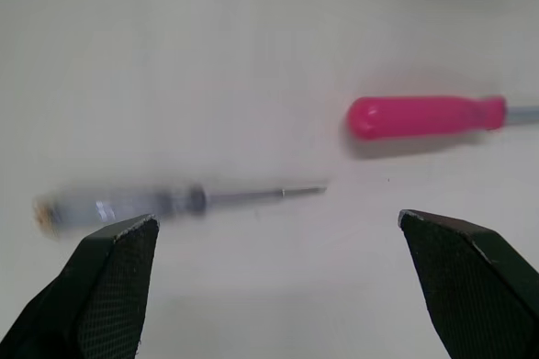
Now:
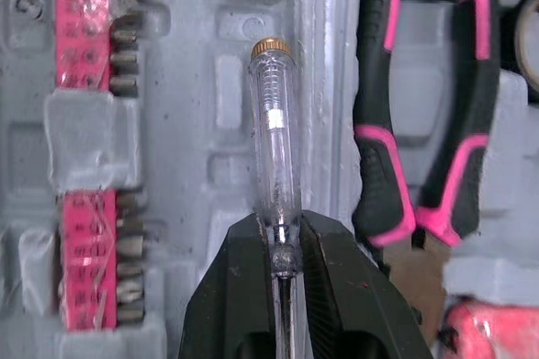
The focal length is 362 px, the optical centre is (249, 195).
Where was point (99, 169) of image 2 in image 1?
out of view
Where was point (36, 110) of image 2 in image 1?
out of view
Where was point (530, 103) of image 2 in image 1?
out of view
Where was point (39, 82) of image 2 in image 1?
out of view
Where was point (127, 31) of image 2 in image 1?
out of view
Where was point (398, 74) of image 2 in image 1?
out of view
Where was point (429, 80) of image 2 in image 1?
out of view
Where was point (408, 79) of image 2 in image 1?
out of view
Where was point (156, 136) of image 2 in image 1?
out of view
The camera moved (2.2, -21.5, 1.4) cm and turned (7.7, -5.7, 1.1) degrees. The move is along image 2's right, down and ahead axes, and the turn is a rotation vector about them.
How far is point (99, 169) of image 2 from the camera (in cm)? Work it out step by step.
Match in image 1: out of view, so can't triangulate
Depth by eye ≈ 11.7 cm
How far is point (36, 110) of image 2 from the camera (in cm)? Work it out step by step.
Match in image 1: out of view, so can't triangulate
Depth by eye ≈ 12.2 cm
